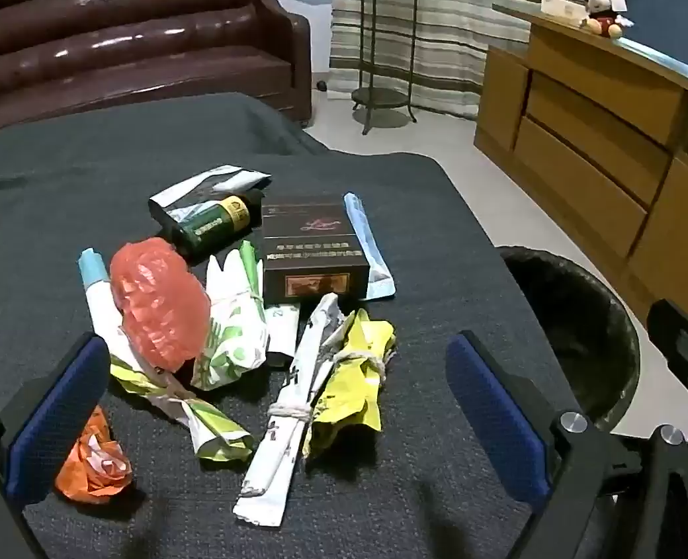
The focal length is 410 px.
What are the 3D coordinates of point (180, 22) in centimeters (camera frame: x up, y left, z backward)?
(124.3, 76.9, -157.9)

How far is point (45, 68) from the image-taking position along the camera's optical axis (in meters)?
1.313

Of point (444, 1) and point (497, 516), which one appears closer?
point (497, 516)

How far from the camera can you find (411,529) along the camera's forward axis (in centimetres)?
13.3

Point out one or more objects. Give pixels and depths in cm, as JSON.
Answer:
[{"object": "dark cigarette box", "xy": [315, 253], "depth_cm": 20.0}, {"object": "orange wrapper", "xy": [96, 464], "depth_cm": 11.4}, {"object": "red plastic bag", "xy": [159, 305], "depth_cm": 13.9}, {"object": "small green bottle", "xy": [215, 223], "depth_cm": 22.5}, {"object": "white sachet", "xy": [285, 438], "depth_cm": 14.8}, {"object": "yellow wrapper", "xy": [354, 372], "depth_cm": 16.6}]

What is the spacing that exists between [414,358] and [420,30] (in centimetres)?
201.1

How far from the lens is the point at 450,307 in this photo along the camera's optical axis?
0.217 metres

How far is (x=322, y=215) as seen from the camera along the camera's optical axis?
232mm

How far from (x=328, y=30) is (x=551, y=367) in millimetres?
2276

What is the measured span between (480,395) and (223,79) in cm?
167.7

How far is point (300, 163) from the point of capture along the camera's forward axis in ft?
1.062

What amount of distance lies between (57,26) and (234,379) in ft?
6.921

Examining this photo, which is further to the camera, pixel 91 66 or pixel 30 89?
pixel 91 66

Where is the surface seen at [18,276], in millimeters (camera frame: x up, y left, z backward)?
(-5, 208, -202)

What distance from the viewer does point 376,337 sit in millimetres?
183

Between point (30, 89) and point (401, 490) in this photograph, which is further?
point (30, 89)

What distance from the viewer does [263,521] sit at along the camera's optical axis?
0.418ft

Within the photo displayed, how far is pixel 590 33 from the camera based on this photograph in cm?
87.4
